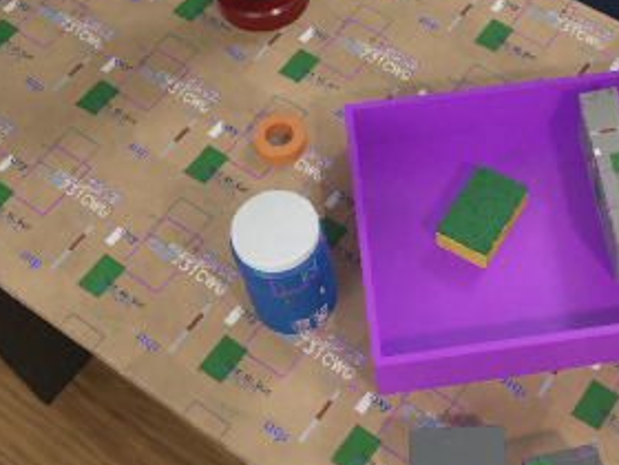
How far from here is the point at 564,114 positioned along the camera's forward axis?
1165 millimetres

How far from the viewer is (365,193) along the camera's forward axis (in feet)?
3.814

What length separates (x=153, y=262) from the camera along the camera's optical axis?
1.157 metres

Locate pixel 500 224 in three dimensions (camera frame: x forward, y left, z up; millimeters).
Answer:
(1084, -197, 8)

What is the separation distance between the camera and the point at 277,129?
1.213m

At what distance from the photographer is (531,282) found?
108.6 cm

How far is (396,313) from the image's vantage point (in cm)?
108.9

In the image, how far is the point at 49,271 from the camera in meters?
1.167

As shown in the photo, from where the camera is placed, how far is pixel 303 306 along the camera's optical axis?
3.413 ft

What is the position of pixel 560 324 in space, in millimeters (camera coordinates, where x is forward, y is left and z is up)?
(1060, -253, -93)

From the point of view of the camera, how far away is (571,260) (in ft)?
3.584
